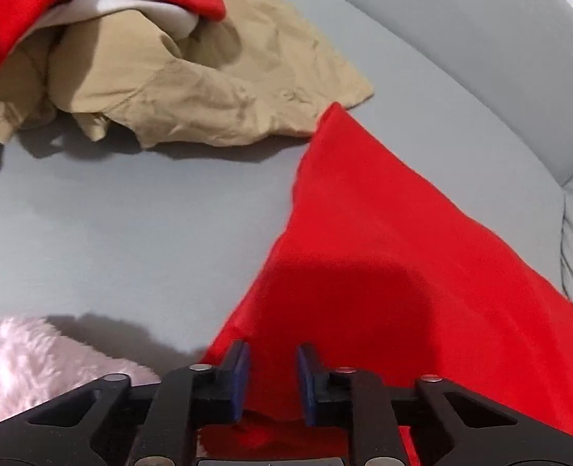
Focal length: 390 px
I want to know how far the sofa at (109, 228) is from the camera.
A) 18.8 cm
B) 29.4 cm
Answer: A) 18.8 cm
I want to know how far point (361, 103) is from the camera.
A) 38.4 cm
B) 176.8 cm
C) 82.4 cm
Answer: A) 38.4 cm
I want to know how far point (168, 359) is from the camera.
A) 7.1 cm
B) 11.1 cm
C) 17.4 cm
D) 4.6 cm
Answer: C) 17.4 cm
I want to know how far point (173, 92) is from the camera.
A) 17.9 cm
B) 10.7 cm
C) 29.9 cm
Answer: A) 17.9 cm
I want to know how far point (32, 40) is from the camera.
A) 14.9 cm
B) 27.9 cm
Answer: A) 14.9 cm
I want to know how far point (504, 208) is from the camera.
A) 43.5 cm
B) 20.6 cm
C) 30.0 cm
Answer: A) 43.5 cm
